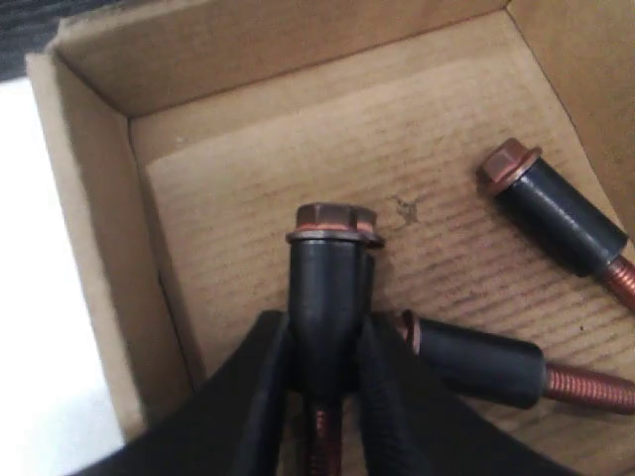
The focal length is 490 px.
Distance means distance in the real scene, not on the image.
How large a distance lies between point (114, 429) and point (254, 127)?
3.88 inches

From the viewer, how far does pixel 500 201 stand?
150 millimetres

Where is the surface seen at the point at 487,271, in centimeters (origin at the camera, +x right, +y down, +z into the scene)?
(5.2, 1.7, 15.2)

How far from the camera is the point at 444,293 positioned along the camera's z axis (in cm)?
15.0

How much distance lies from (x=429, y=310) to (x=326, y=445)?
2.15 inches

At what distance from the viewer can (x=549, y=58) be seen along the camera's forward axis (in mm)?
160

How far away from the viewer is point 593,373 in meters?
0.137

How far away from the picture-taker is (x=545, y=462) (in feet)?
0.205

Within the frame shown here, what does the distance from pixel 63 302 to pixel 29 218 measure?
2.8cm

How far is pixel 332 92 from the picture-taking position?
0.165m

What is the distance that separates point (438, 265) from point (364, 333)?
0.054 metres

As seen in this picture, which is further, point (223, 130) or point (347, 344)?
point (223, 130)

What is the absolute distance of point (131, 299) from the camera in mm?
124

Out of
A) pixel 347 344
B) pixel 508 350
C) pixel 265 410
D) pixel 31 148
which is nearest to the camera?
pixel 265 410

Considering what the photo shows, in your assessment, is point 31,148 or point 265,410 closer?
point 265,410

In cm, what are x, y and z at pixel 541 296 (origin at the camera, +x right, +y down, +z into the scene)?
(6.8, 2.4, 15.0)

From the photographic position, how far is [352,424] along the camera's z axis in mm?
135

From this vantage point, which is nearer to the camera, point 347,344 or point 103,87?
point 347,344

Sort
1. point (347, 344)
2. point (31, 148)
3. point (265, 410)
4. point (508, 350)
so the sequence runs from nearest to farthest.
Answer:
point (265, 410), point (347, 344), point (508, 350), point (31, 148)

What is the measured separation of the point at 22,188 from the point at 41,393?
0.061m

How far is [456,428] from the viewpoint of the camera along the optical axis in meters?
0.070

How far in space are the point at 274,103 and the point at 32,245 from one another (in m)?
0.086

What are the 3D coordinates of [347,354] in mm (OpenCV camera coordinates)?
(6, 30, 108)
